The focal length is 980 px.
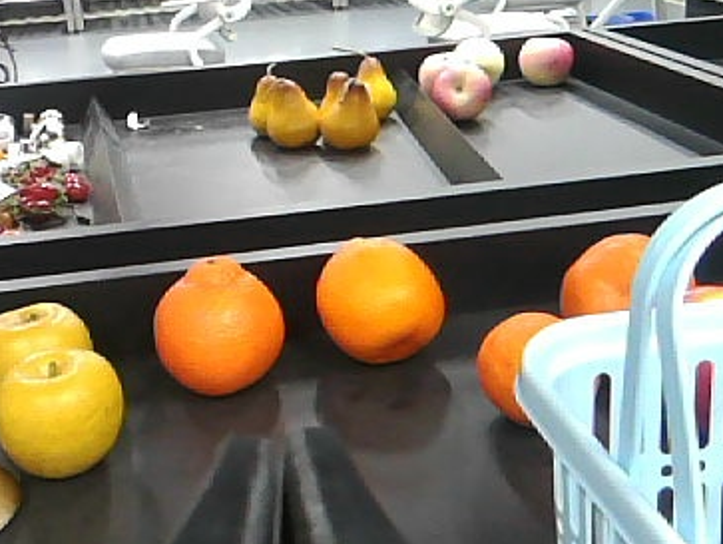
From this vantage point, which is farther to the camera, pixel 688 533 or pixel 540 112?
pixel 540 112

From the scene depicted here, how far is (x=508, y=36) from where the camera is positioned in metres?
1.577

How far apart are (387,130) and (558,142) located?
23.5 centimetres

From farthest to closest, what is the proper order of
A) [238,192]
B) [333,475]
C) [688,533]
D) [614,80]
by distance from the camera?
[614,80], [238,192], [688,533], [333,475]

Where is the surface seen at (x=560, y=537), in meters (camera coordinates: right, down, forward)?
(0.086, 0.115, 0.442)

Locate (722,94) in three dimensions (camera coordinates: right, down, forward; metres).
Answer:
(0.431, -0.214, 1.232)

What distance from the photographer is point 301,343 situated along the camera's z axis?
79.0 centimetres

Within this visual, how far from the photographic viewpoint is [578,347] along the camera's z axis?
449 millimetres

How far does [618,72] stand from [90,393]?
1074 millimetres

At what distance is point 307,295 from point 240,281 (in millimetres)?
105

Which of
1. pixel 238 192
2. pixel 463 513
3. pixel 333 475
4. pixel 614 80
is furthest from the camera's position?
pixel 614 80

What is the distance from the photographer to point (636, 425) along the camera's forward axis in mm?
338

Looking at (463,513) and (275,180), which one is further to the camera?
(275,180)

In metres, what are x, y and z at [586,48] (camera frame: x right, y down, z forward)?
(0.341, -0.340, 1.538)

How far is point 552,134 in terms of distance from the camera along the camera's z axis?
51.43 inches

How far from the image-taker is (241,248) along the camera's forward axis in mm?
871

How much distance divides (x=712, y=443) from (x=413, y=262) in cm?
29.2

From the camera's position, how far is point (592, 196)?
0.930 m

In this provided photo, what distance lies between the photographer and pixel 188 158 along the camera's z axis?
127.3 centimetres

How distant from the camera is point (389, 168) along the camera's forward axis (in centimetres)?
120.7

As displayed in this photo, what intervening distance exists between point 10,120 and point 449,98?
59.0 cm

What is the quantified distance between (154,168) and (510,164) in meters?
0.442

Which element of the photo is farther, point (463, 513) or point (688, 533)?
point (463, 513)
